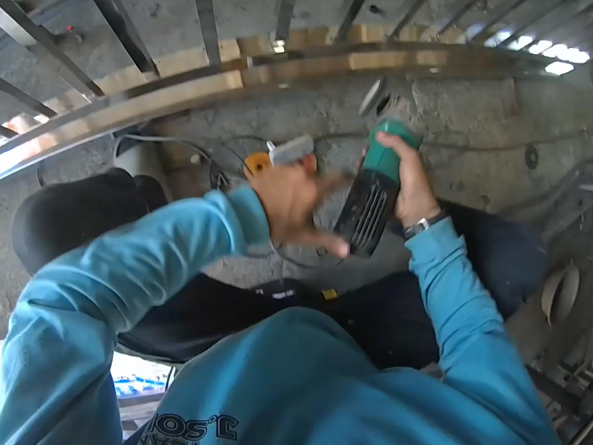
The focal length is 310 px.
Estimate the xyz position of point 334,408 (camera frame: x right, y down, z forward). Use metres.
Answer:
(0.036, 0.165, 0.240)

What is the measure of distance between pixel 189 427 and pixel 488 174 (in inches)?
44.77

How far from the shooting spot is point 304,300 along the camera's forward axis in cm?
70.1

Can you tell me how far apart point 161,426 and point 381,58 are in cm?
74.2

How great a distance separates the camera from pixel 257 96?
0.787m

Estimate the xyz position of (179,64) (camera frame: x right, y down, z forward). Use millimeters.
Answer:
(-238, -330, 555)

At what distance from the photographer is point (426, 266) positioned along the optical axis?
38.4 centimetres

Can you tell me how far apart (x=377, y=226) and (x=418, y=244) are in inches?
2.54

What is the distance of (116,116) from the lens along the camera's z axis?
1.114 meters

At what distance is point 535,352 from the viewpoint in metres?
1.202

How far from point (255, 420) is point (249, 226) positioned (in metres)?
0.200

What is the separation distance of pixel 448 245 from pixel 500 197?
84.6cm

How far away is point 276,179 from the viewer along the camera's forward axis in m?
0.352

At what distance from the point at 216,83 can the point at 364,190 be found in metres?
0.580

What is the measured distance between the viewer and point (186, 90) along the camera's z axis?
2.547ft

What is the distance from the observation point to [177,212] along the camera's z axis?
31.5cm

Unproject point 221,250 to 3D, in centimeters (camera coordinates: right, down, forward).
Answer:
(-7.9, 2.9, 32.1)

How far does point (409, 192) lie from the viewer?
40.0 centimetres
